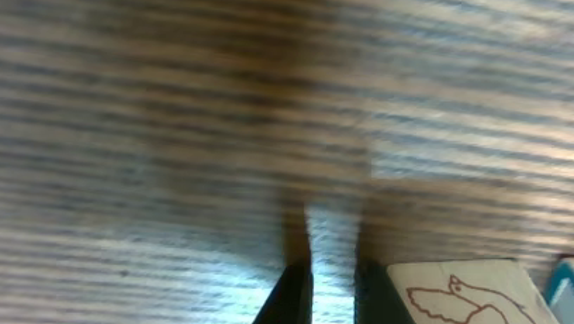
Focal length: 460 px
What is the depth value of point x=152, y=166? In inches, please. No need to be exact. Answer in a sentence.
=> The depth of point x=152, y=166 is 3 inches.
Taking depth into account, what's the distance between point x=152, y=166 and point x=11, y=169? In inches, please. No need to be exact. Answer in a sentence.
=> The distance of point x=152, y=166 from point x=11, y=169 is about 1 inch.
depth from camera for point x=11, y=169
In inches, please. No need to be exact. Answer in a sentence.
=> The distance between the camera and point x=11, y=169 comes out to 3 inches.
